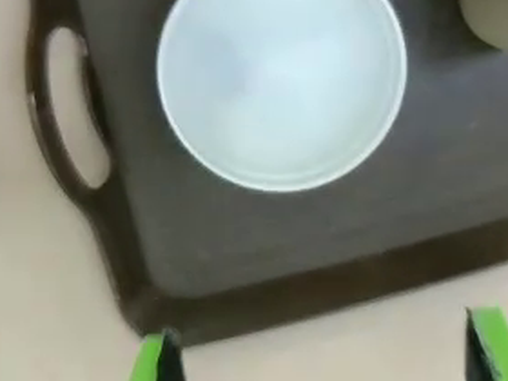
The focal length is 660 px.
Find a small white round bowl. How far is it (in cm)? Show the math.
Pixel: (282, 42)
Edge pixels: (156, 67), (405, 67)
Apparent size = 405 - 156 = 249 px
Actual size ≈ 13.1 cm
Distance = focal length * actual size / apparent size = 660 * 13.1 / 249 = 34.7 cm
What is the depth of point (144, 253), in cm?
37.1
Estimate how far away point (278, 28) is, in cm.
34.6
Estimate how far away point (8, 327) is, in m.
0.36
